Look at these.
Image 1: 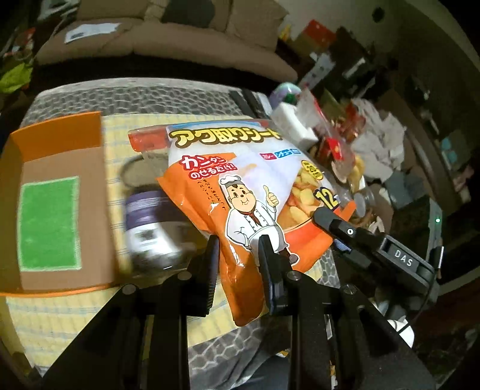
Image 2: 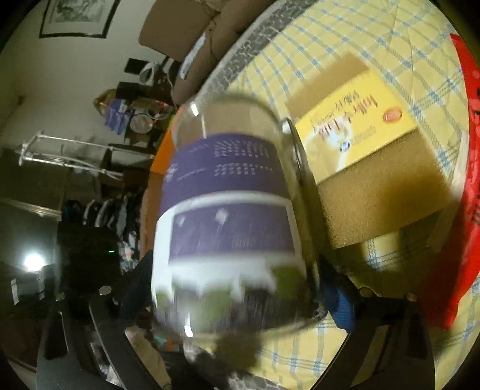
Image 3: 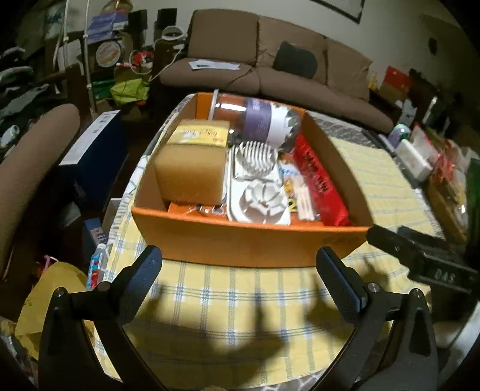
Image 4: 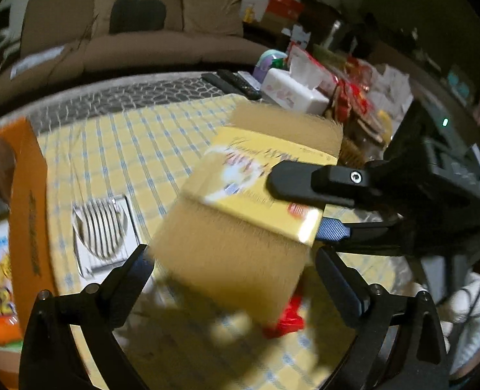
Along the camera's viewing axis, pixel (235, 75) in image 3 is 0.89 m out.
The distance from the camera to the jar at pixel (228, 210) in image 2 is 0.08 m.
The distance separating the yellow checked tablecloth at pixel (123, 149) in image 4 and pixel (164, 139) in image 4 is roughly 0.07 m.
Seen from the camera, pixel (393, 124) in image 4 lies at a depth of 0.92 m.
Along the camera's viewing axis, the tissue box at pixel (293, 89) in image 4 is 0.42 m out.
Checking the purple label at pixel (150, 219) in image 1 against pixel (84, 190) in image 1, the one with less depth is the purple label at pixel (150, 219) in image 1.
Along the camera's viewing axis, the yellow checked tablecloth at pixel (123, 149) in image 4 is 0.26 m out.
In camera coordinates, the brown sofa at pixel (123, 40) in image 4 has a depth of 0.64 m.
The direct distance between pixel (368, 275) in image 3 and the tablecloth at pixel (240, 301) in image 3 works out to 0.20 m.
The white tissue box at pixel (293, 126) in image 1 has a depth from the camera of 0.54 m.
